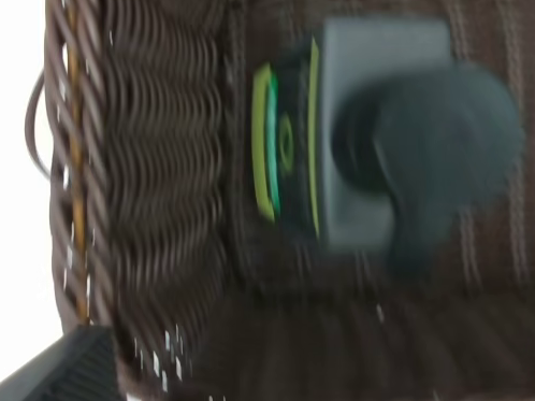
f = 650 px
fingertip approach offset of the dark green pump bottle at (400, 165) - 2.2 centimeters
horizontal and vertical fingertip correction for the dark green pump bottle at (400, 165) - right: 1.3 centimeters, up: 2.7 centimeters
